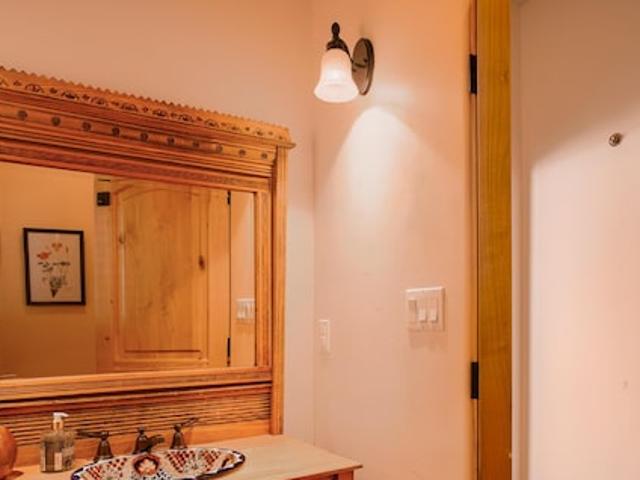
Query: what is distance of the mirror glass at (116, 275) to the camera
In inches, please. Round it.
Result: 73in
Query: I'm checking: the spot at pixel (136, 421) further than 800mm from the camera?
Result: yes
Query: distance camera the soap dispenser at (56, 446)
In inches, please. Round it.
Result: 64in
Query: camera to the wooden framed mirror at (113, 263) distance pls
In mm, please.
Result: 1856mm
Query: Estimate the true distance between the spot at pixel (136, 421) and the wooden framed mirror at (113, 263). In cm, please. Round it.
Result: 48cm
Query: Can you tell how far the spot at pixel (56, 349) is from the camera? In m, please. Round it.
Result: 1.76m
